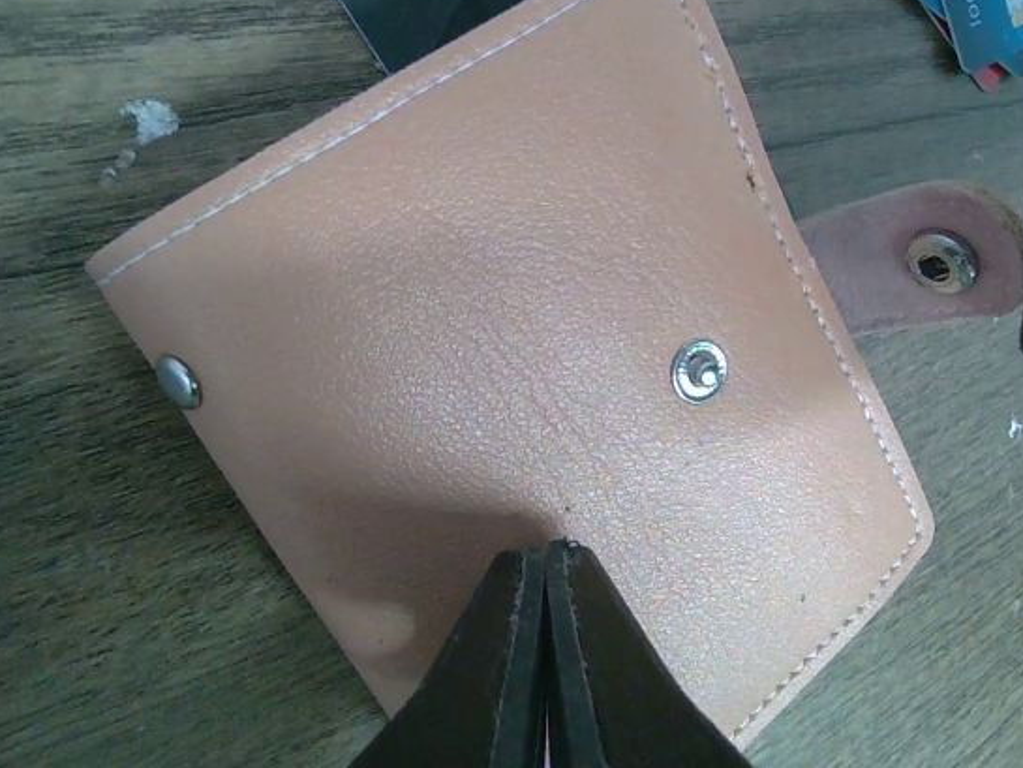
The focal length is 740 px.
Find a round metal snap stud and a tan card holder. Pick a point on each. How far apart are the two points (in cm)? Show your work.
Round metal snap stud: pixel (702, 368), depth ~ 9.9 cm
Tan card holder: pixel (430, 307), depth ~ 8.5 cm
Gap in the image plane ~ 3.5 cm
Depth gap = 9.9 - 8.5 = 1.4 cm
Total distance = sqrt(gap in the image plane**2 + depth gap**2) = sqrt(3.5**2 + 1.4**2) = 3.8 cm
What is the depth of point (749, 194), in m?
0.10
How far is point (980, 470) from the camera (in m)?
0.16
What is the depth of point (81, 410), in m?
0.09
